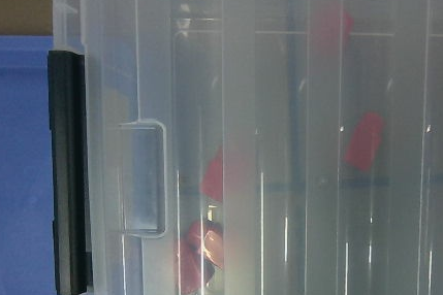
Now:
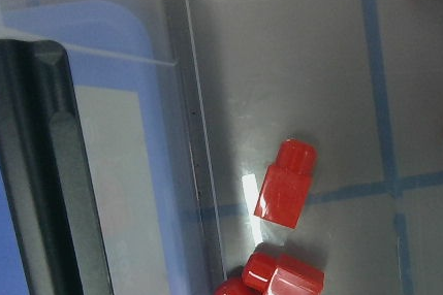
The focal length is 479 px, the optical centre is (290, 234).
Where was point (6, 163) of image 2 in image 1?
[54, 117]
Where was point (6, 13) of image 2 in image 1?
[69, 38]
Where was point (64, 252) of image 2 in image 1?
[78, 172]
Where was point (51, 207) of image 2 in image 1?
[75, 145]
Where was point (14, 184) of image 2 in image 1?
[57, 129]
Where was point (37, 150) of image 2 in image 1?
[73, 112]
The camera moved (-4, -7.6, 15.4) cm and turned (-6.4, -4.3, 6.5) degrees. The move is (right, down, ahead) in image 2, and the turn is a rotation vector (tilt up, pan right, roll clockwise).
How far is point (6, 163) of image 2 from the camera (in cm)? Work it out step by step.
In image 1: (54, 117)
Lens distortion: small
Corrected for the turn = (54, 117) rotated by (6.4, 4.3, -6.5) degrees = (76, 90)
Shift in y = 90 − 163 = -73 px
Pixels from centre = 90 − 234 = -144 px
Depth = (focal length × move down − pixels from centre × move ahead) ÷ shift = (479 × (-7.6) − (-144) × 15.4) ÷ (-73) = (-3640.4 − (-2217.6)) ÷ (-73) = -1422.8 ÷ (-73) = 19.5 cm
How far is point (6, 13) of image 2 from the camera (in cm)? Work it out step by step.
In image 1: (69, 38)
Lens distortion: small
Corrected for the turn = (69, 38) rotated by (6.4, 4.3, -6.5) degrees = (78, 6)
Shift in x = 78 − 6 = 72 px
Pixels from centre = 78 − 290 = -212 px
Depth = (focal length × move right − pixels from centre × move ahead) ÷ shift = (479 × (-4) − (-212) × 15.4) ÷ 72 = (-1916 − (-3264.8)) ÷ 72 = 1348.8 ÷ 72 = 18.7 cm
